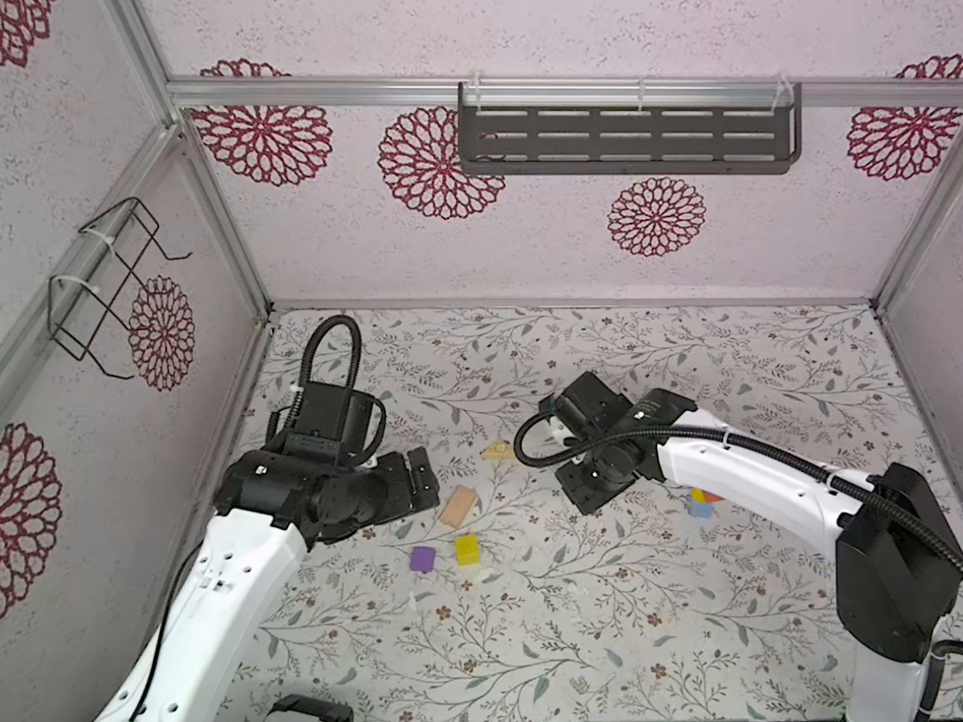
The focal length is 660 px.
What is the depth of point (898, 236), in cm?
117.8
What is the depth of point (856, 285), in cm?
125.7
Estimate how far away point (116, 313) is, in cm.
79.1
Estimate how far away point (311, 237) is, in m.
1.157
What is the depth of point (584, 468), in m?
0.780
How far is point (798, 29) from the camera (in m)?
0.903
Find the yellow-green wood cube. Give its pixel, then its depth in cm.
(469, 551), 92.4 cm
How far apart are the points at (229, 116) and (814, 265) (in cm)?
102.8
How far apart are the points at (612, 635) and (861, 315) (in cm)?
77.3
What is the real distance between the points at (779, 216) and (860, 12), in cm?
34.3
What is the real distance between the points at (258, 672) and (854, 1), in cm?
116.4
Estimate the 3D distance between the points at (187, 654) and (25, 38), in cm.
69.5
